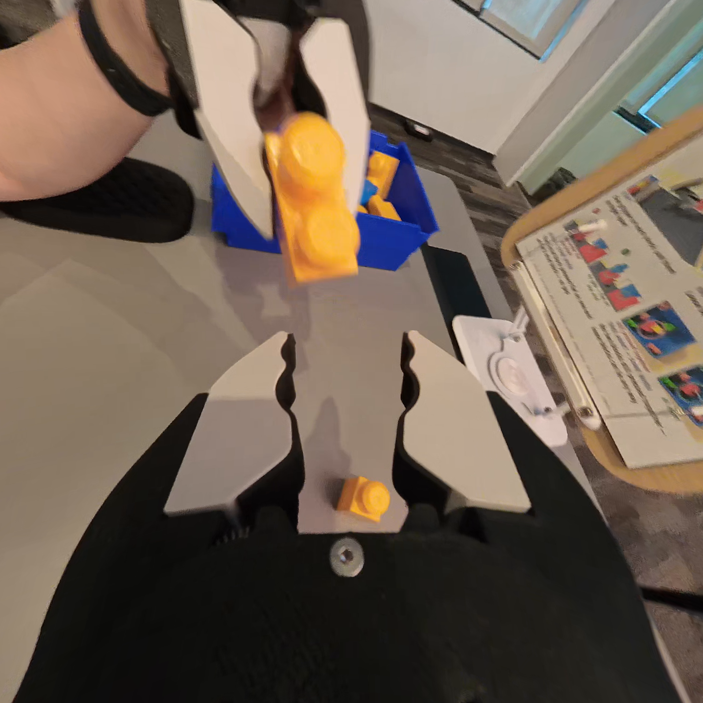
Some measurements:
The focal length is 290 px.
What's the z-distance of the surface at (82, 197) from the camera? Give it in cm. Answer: 32.5cm
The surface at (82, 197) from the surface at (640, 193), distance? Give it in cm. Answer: 60.2cm
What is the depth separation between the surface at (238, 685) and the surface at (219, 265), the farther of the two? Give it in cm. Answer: 33.9cm
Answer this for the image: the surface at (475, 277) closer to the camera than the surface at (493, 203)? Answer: yes
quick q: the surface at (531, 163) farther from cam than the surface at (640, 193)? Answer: yes
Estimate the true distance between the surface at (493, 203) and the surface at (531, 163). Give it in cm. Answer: 94.1cm
